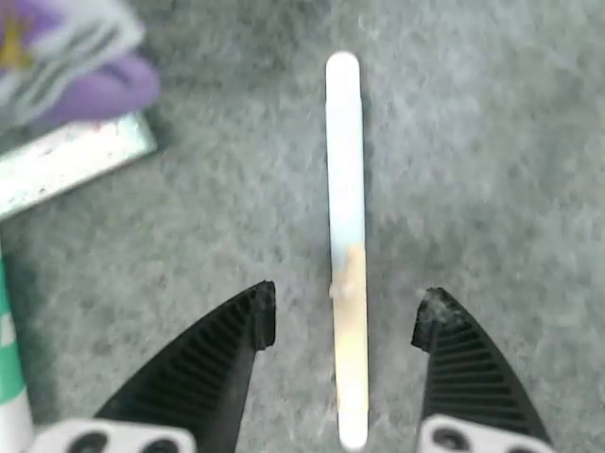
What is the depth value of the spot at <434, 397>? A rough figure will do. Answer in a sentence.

Looking through the camera, the spot at <434, 397> is about 0.09 meters away.

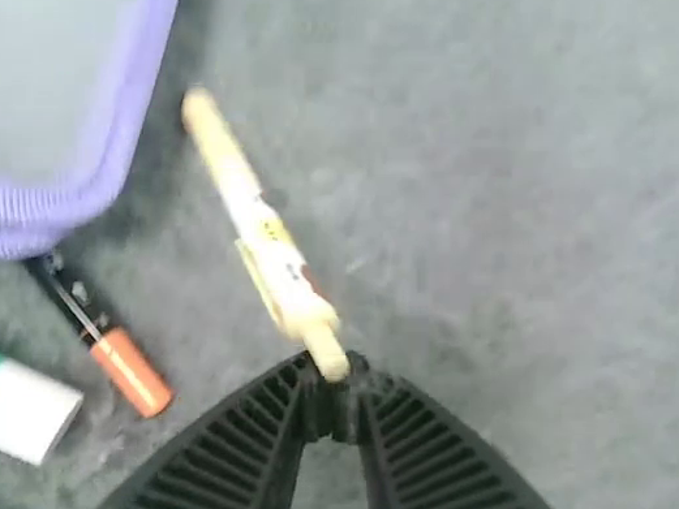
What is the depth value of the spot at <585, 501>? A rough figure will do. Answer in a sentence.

Looking through the camera, the spot at <585, 501> is about 0.22 meters away.

